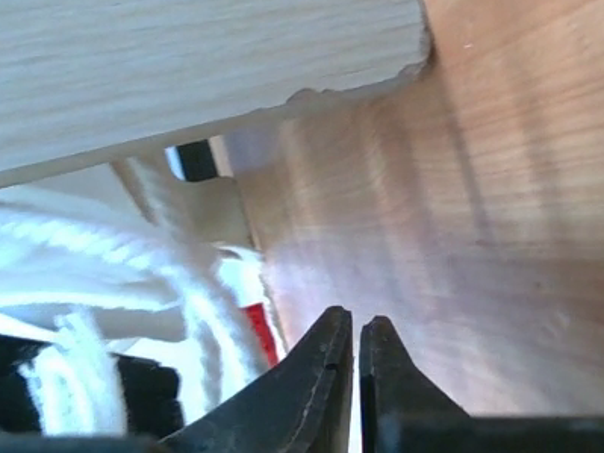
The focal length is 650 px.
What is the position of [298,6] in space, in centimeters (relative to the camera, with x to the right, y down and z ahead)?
(0.0, -4.2, 12.5)

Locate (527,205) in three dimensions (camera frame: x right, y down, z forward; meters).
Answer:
(0.039, -0.004, 0.109)

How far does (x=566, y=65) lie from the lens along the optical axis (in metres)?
0.089

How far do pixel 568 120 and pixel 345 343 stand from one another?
0.062 meters

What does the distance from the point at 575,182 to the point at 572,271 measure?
0.016 metres

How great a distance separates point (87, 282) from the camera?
163mm

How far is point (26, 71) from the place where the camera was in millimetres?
117

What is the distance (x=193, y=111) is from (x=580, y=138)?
0.219 ft

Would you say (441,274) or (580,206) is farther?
(441,274)

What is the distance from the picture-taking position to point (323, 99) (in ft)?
0.418

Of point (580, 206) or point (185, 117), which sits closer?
point (580, 206)

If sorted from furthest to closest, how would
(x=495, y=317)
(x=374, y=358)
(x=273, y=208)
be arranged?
(x=273, y=208), (x=495, y=317), (x=374, y=358)

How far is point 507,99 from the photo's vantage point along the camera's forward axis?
107 millimetres

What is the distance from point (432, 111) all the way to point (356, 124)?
0.194ft

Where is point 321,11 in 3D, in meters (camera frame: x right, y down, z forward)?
(0.004, -0.041, 0.125)

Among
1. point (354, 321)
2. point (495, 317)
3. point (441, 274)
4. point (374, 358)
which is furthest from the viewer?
point (354, 321)

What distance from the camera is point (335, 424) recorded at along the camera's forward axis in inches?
4.19

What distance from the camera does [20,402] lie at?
0.200 meters

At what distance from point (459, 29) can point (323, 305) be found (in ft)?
0.771

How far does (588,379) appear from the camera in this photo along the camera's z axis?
10.4 centimetres

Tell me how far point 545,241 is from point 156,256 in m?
0.098

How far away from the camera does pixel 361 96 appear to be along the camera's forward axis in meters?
0.132
